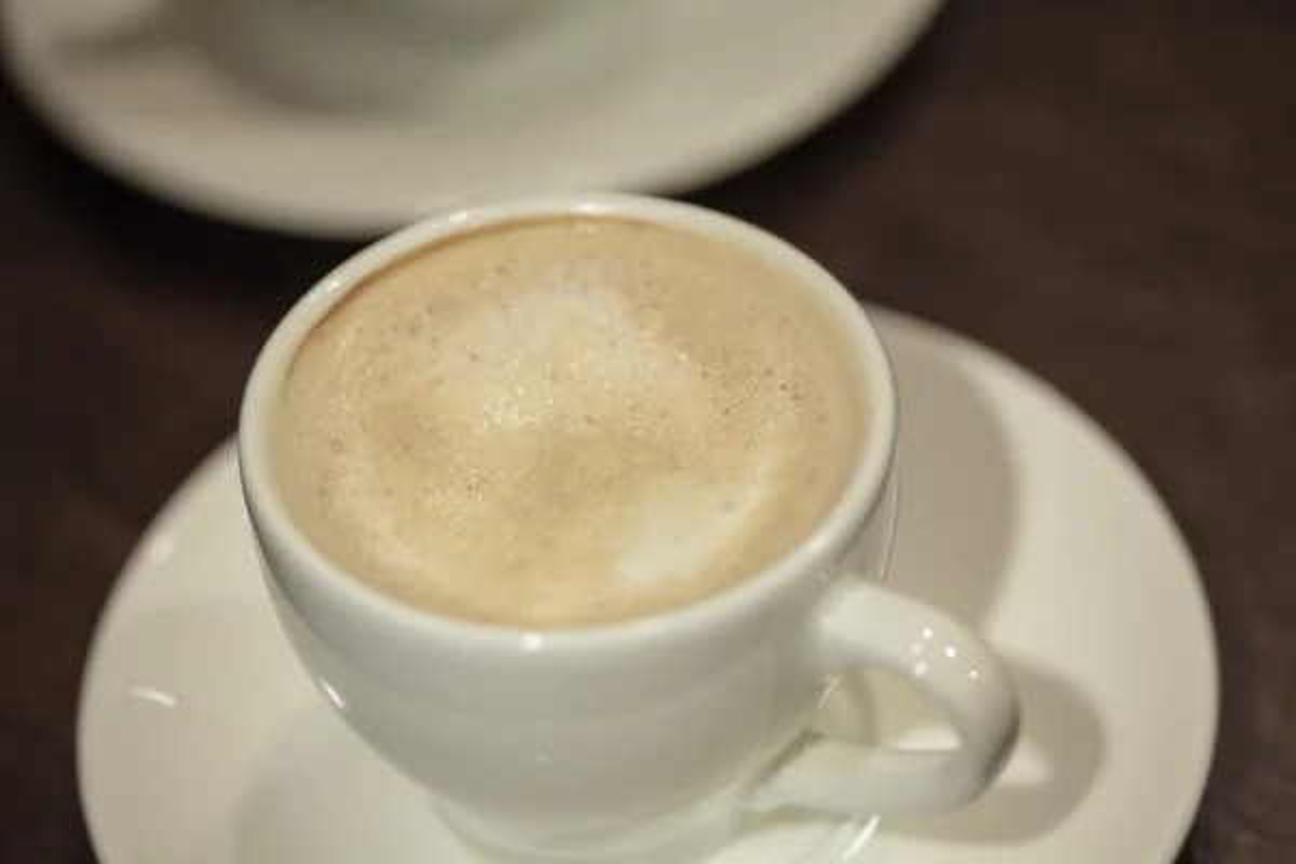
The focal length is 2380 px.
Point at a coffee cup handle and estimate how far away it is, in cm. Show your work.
Location: (936, 677)
Endpoints: (837, 813), (955, 623)
Size in pixels = √((955 − 837)² + (813 − 623)²) = 224 px
True size ≈ 2.8 cm
Distance = focal length × true size ÷ size in pixels = 2380 × 2.8 ÷ 224 = 29.8 cm
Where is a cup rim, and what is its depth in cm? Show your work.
Location: (595, 633)
Endpoints: (238, 439), (893, 426)
Size in pixels = √((893 − 238)² + (439 − 426)²) = 655 px
True size ≈ 8.5 cm
Distance = focal length × true size ÷ size in pixels = 2380 × 8.5 ÷ 655 = 30.9 cm
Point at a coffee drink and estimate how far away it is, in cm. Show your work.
Location: (567, 422)
Endpoints: (273, 448), (865, 396)
Size in pixels = √((865 − 273)² + (448 − 396)²) = 594 px
True size ≈ 8.0 cm
Distance = focal length × true size ÷ size in pixels = 2380 × 8.0 ÷ 594 = 32.1 cm
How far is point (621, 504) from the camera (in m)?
0.310
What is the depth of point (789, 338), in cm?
33.1
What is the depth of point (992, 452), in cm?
37.9
